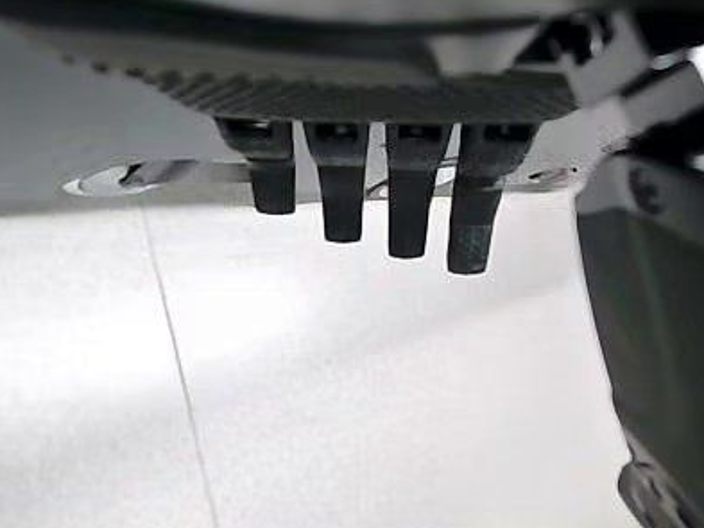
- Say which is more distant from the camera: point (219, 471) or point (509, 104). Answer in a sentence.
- My answer is point (219, 471).
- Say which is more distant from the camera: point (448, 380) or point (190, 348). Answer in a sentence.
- My answer is point (448, 380).
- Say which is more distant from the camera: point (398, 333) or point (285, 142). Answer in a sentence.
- My answer is point (398, 333).
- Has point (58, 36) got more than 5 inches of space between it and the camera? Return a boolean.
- False
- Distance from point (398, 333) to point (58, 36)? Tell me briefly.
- approx 32.4 inches
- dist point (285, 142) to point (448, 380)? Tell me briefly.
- About 32.9 inches, straight-line.
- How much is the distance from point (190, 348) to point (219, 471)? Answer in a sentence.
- That's roughly 5.7 inches.
